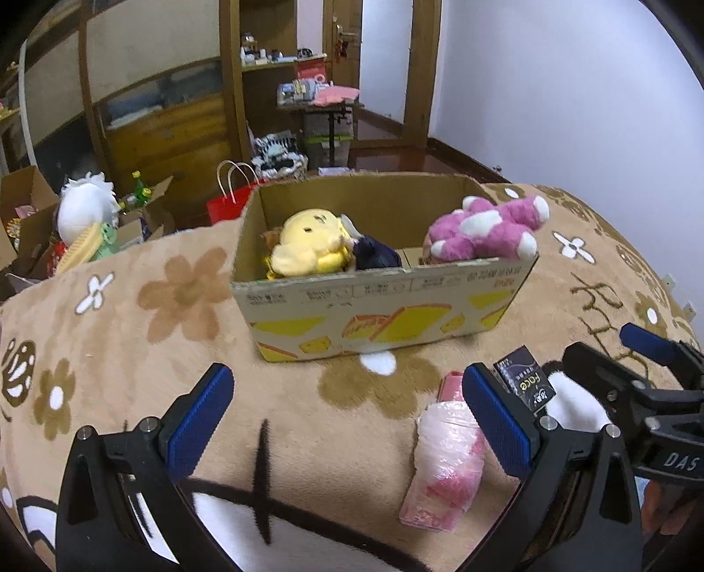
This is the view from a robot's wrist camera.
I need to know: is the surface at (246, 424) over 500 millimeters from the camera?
no
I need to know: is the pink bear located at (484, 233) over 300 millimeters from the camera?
no
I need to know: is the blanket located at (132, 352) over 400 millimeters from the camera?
no
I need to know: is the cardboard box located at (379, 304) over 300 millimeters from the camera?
no
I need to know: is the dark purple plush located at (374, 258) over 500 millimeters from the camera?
no
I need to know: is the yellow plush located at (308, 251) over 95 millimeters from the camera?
yes
